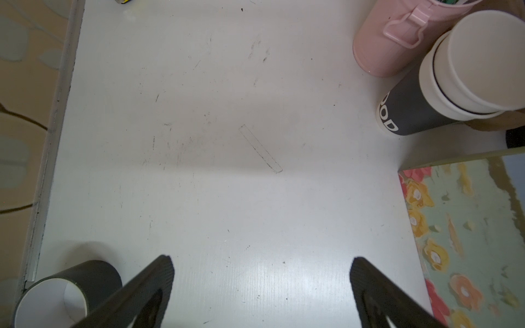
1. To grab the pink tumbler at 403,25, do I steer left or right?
right
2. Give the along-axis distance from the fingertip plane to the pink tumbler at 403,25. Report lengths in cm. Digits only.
19.5
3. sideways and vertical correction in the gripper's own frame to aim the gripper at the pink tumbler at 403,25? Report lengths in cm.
16.5 to the right, 12.7 up
